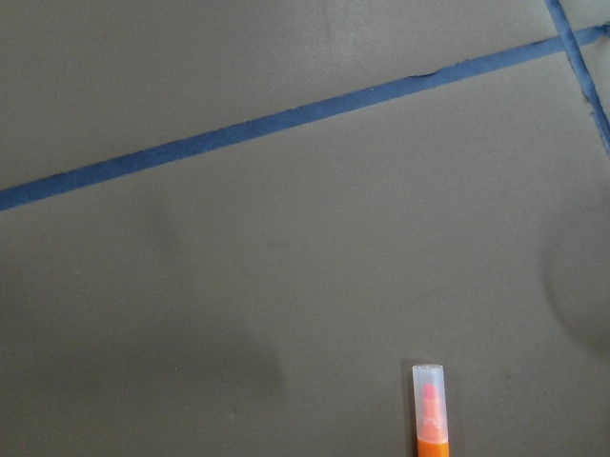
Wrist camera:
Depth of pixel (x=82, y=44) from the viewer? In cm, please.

roughly 23 centimetres

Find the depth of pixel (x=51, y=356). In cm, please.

roughly 21 centimetres

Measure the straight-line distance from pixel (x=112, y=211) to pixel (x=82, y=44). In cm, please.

roughly 9 centimetres

